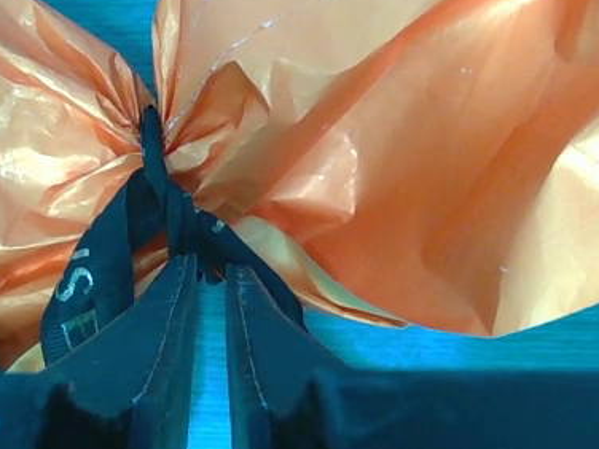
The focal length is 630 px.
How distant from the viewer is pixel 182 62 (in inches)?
6.00

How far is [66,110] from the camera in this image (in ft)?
0.500

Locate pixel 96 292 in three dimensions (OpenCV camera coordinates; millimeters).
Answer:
(-46, 16, 139)

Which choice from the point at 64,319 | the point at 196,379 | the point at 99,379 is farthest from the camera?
the point at 196,379

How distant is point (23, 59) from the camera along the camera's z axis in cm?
14.9

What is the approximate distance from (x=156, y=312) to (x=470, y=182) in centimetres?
9.6

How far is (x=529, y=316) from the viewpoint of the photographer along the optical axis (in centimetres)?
15.0

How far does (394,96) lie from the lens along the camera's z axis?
0.164m

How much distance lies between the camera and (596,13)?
0.522 ft

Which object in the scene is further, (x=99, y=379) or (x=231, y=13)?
(x=231, y=13)

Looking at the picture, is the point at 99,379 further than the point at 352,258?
No

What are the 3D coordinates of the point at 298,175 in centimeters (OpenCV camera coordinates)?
(-0.1, -1.3, 16.2)

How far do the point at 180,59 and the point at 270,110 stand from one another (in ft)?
0.086

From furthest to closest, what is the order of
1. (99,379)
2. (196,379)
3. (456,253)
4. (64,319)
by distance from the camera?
(196,379), (456,253), (64,319), (99,379)

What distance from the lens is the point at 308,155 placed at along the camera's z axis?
161mm

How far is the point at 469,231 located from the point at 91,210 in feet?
0.311

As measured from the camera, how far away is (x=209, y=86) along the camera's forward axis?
152 millimetres

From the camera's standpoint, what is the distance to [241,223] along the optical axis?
16.5 centimetres

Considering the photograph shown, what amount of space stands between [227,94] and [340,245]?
51 millimetres

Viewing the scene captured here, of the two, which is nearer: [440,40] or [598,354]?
[440,40]

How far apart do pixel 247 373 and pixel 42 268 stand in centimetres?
9.5

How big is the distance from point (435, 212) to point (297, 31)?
0.060m

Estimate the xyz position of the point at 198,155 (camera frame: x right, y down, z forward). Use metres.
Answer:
(-0.025, -0.017, 0.154)
